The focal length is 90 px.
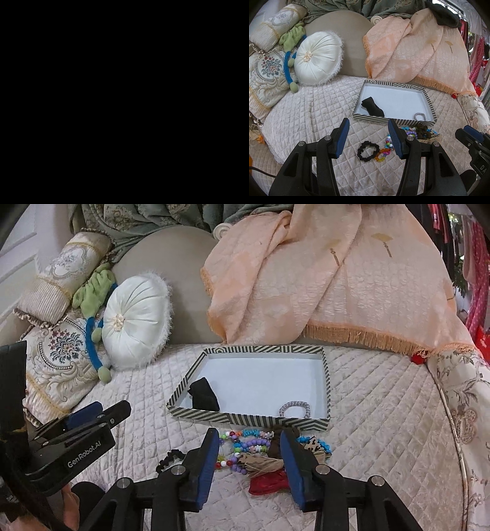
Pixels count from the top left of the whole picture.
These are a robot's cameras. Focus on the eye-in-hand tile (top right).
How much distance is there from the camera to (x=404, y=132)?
8.6 cm

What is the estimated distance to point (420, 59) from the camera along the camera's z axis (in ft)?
1.36

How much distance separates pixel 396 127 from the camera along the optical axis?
94 millimetres

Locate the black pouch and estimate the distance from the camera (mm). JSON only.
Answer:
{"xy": [373, 107], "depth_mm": 330}

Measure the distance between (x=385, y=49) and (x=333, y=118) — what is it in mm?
425

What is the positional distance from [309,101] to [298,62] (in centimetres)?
31.8

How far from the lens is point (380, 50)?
0.45 meters

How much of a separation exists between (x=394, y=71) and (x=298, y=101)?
1.853ft

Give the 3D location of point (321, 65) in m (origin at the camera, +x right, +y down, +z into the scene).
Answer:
(-0.258, -0.186, 0.447)

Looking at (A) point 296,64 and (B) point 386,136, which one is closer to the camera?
(B) point 386,136

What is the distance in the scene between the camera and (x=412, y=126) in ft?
1.01

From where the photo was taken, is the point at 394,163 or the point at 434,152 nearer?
the point at 434,152

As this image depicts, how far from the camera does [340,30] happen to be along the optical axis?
474mm

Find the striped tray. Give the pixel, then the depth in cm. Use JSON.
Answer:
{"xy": [404, 122], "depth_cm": 29.7}

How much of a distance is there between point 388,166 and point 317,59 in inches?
23.03

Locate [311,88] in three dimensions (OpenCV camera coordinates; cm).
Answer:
(-34.0, -6.0, 48.1)

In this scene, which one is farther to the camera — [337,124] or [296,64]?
[296,64]

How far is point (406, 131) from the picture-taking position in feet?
0.96

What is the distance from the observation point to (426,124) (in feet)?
0.97
